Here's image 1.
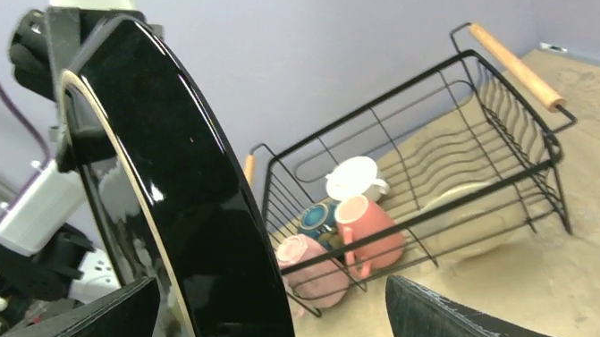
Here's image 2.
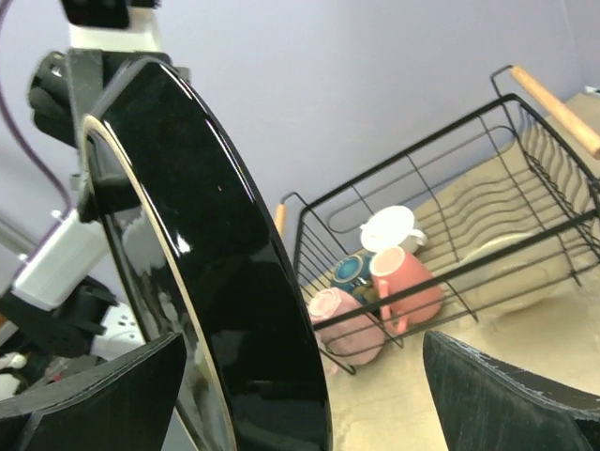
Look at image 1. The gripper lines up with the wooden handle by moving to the right.
